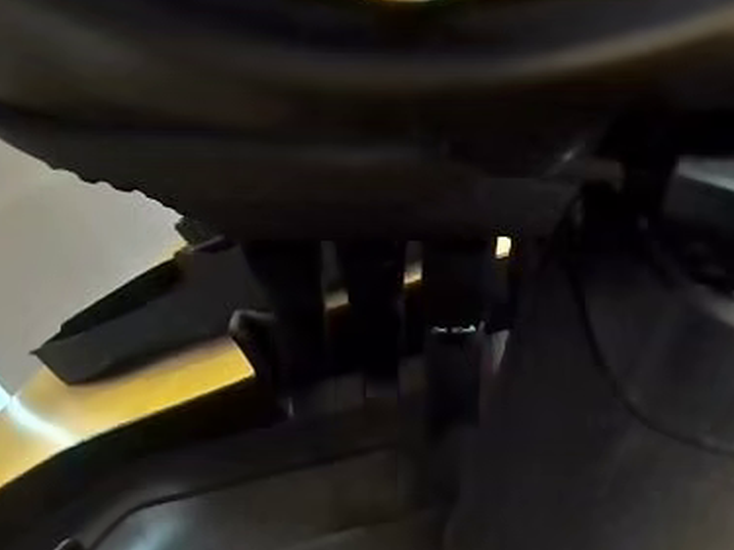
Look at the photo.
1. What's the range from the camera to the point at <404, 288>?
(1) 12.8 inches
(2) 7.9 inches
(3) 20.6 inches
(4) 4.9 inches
4
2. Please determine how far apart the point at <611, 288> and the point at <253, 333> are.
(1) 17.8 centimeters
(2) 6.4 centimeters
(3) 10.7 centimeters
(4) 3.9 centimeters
3
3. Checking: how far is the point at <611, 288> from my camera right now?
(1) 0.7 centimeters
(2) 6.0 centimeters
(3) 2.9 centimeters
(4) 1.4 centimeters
2
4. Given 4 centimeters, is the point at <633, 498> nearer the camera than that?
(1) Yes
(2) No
2
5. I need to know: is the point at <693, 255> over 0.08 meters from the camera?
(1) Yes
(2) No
2
